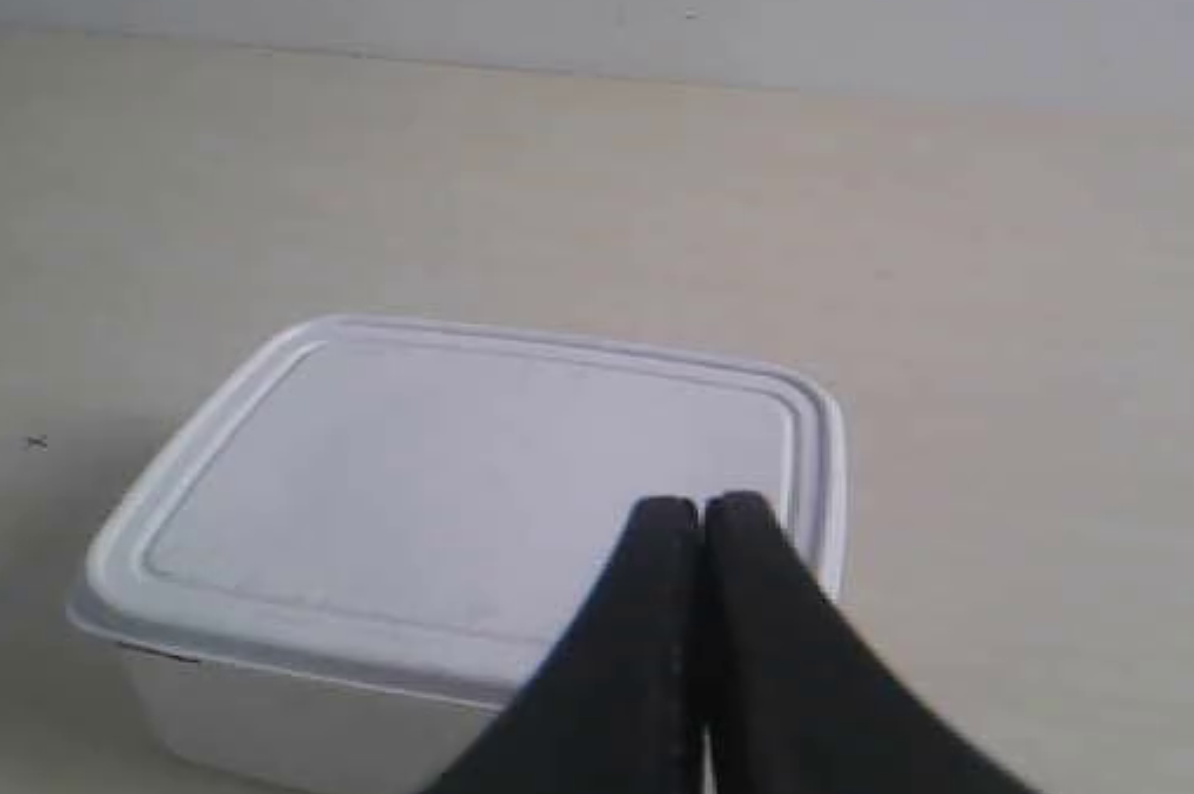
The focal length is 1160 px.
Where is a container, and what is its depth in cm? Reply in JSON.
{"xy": [374, 527], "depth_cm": 29.9}
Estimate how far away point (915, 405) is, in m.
0.445
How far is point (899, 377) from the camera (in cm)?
45.9
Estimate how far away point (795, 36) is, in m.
0.686
